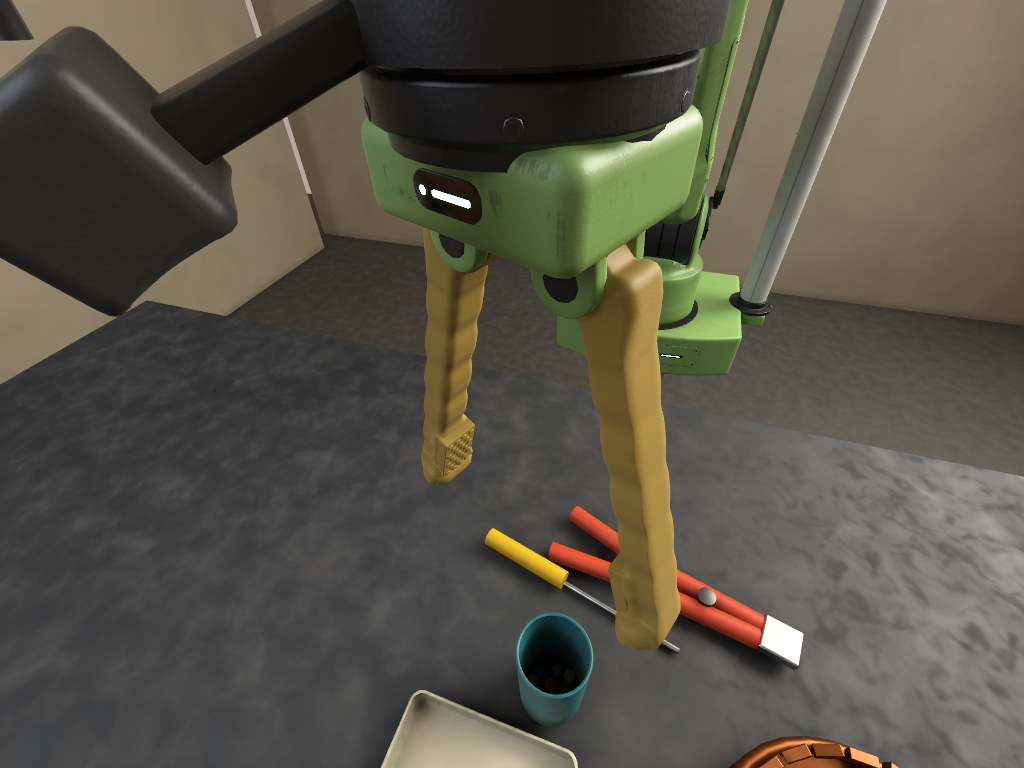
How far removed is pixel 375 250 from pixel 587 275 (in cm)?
330.7

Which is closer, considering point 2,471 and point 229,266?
point 2,471

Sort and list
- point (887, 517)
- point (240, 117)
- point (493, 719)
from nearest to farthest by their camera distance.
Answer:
point (240, 117) → point (493, 719) → point (887, 517)

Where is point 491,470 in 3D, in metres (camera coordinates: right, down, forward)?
(-0.031, 0.131, 0.685)

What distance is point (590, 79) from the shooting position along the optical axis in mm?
64

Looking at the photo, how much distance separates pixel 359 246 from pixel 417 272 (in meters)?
0.62

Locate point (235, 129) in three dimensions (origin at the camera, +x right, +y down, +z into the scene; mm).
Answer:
(-38, -35, 62)

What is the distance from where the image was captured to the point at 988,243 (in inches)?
83.02

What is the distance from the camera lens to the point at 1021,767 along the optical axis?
16.39 inches

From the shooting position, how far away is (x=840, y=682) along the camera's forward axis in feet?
1.54

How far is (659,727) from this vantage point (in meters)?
0.45

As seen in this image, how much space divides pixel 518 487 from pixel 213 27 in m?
2.80

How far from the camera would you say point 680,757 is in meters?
0.43

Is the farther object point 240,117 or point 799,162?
point 799,162

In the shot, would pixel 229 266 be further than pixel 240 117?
Yes

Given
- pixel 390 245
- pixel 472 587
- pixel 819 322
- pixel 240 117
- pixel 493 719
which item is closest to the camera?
pixel 240 117

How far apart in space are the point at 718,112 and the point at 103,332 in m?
1.26

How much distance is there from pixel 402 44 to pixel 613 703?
559 mm

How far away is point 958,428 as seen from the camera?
178.9cm

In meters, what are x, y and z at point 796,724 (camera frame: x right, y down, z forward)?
(0.280, 0.335, 0.445)

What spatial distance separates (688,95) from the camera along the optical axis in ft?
0.25

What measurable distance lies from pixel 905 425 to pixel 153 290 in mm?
3351

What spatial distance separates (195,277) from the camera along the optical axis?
7.664 feet
